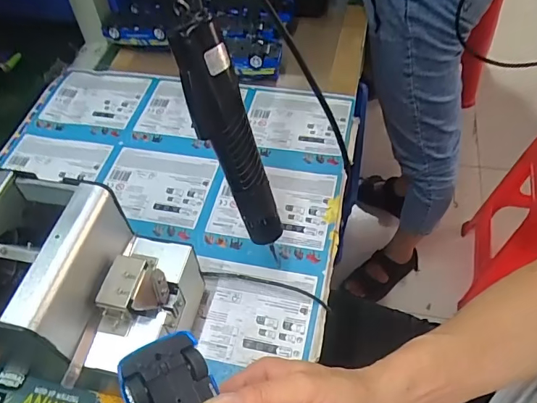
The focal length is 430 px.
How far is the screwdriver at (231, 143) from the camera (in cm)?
35.8
